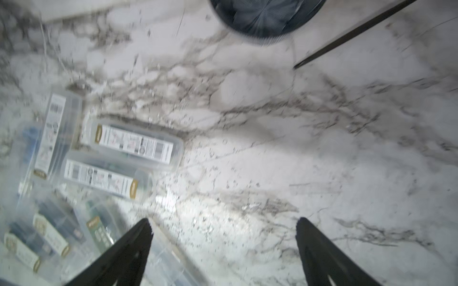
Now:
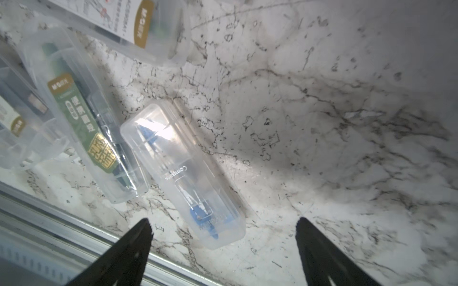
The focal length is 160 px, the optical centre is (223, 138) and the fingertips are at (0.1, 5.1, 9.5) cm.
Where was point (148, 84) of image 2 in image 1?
[138, 210]
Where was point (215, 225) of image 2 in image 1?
out of view
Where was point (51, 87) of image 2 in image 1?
[88, 224]
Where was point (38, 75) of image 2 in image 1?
[81, 218]
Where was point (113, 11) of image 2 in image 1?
[120, 186]
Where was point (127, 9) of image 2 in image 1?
[126, 184]
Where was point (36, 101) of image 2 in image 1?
[77, 232]
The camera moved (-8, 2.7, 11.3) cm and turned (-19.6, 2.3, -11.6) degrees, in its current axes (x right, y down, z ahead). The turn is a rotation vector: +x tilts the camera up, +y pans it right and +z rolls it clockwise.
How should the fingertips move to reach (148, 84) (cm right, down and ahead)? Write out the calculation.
In image 1: (138, 210)
Lens distortion: small, but non-square pixels can throw off triangulation
Estimated depth ~ 12.5 cm
Right of the camera ~ -5.8 cm
Down from the camera ~ -3.9 cm
From the fingertips = (right, down, depth) - fingertips = (-5.8, -3.9, 12.5) - (0.1, 5.1, 9.5) = (-5.9, -9.0, 3.0) cm
If I closed now, would that point be between the fingertips? no
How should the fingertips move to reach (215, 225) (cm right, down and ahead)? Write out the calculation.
In image 1: out of view, so can't triangulate
Estimated depth ~ 14.1 cm
Right of the camera ~ -0.7 cm
Down from the camera ~ 7.1 cm
From the fingertips = (right, down, depth) - fingertips = (-0.7, 7.1, 14.1) - (0.1, 5.1, 9.5) = (-0.8, 2.0, 4.6) cm
If I closed now, would that point be between the fingertips? no
